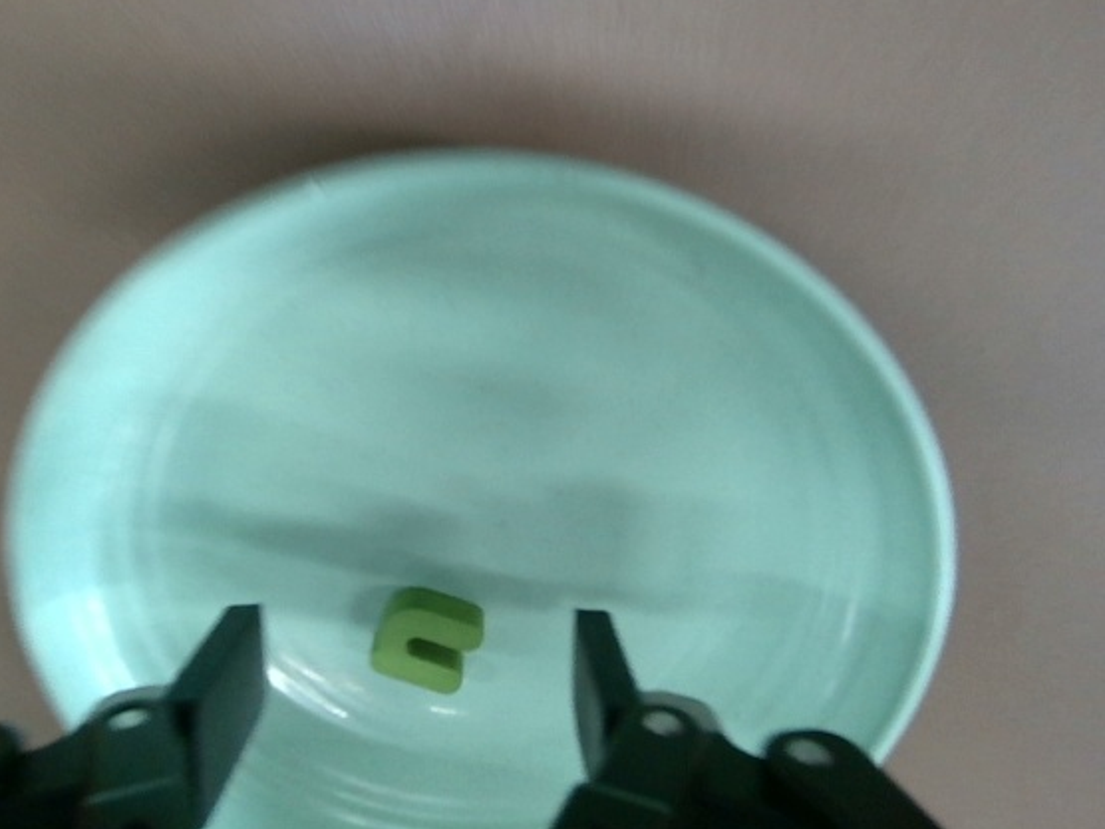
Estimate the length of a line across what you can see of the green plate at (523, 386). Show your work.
Actual size: about 18.7 cm
Edges: (12, 499), (946, 488)
Size in the image = sqrt((946 - 12)^2 + (499 - 488)^2) = 934 px
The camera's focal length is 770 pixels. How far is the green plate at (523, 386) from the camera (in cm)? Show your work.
Depth = focal length * actual size / size in the image = 770 * 18.7 / 934 = 15.4 cm
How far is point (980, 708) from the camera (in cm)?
19.9
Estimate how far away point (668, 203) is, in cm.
13.4
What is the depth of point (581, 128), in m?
0.15
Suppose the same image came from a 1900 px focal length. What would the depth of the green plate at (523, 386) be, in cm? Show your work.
Depth = focal length * actual size / size in the image = 1900 * 18.7 / 934 = 38.0 cm
